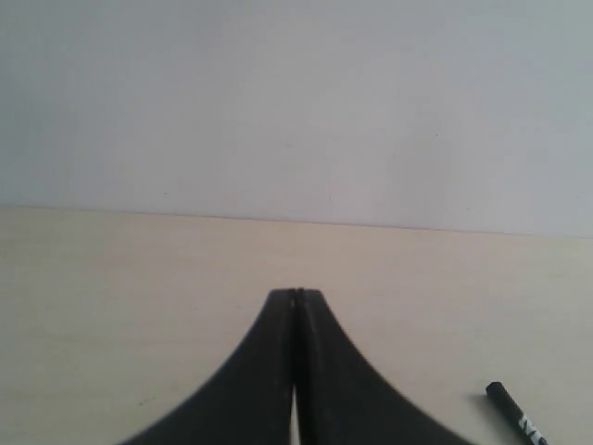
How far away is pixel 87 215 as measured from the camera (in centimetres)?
66.2

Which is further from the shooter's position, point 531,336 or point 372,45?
point 372,45

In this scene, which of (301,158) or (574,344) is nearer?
(574,344)

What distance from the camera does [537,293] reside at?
24.39 inches

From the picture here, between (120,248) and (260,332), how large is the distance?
0.54m

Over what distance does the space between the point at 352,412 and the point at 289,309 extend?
38mm

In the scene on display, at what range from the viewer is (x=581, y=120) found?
2.336 ft

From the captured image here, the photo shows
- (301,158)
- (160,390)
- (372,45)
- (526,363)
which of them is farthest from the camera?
(301,158)

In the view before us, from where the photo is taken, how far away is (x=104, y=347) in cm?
42.1

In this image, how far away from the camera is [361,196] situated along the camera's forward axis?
73.3 centimetres

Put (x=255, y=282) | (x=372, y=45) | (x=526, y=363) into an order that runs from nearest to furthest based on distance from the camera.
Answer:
(x=526, y=363) < (x=255, y=282) < (x=372, y=45)

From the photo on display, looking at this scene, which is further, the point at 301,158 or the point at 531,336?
the point at 301,158

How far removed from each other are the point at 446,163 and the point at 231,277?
389 millimetres

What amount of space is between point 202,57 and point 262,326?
0.57 m

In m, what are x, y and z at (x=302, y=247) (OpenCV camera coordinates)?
(0.011, 0.066, 0.656)

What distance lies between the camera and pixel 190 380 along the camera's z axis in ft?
1.30

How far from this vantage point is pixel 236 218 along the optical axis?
0.72 meters

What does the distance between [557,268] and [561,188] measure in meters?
0.15

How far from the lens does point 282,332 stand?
92 millimetres

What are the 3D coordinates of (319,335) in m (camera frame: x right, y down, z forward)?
(0.005, 0.026, 0.091)

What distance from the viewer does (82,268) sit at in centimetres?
53.4

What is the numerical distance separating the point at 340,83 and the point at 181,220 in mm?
308

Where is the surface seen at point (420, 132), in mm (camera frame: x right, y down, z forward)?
(190, -106, 692)
